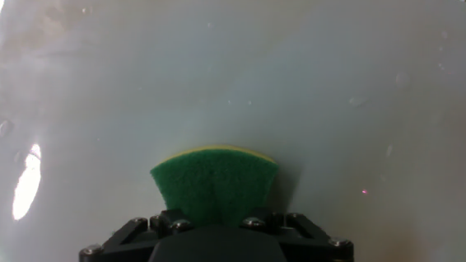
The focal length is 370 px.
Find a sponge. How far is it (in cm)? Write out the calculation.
Pixel: (214, 180)
Endpoints: (157, 185), (270, 185)
Apparent size = 270 - 157 = 113 px
Real size ≈ 5.6 cm
Depth = focal length · real size / apparent size = 370 · 5.6 / 113 = 18.3 cm
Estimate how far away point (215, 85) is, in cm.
25.9
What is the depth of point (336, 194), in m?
0.26
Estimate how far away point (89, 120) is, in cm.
25.7
